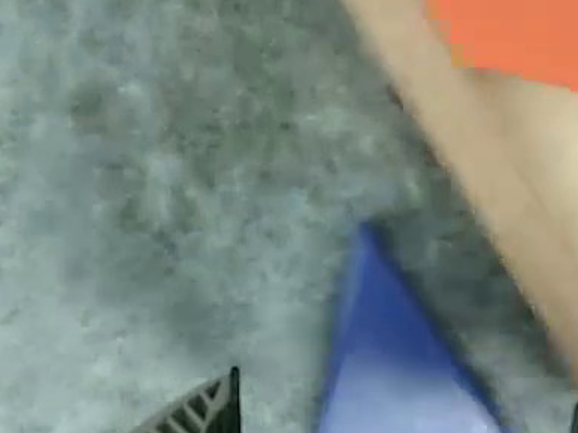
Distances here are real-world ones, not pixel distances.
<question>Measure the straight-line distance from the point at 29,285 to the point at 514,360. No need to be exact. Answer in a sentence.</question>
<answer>I'd say 0.09m.</answer>
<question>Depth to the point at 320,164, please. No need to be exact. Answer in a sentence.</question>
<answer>The point at 320,164 sits about 0.11m away.</answer>
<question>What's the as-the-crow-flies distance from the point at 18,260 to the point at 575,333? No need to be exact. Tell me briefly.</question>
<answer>About 0.10m apart.</answer>
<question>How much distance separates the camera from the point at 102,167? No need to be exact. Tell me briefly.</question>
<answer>Roughly 0.12m.</answer>
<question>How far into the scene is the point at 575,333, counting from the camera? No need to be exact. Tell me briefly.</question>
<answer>Depth: 0.11m.</answer>
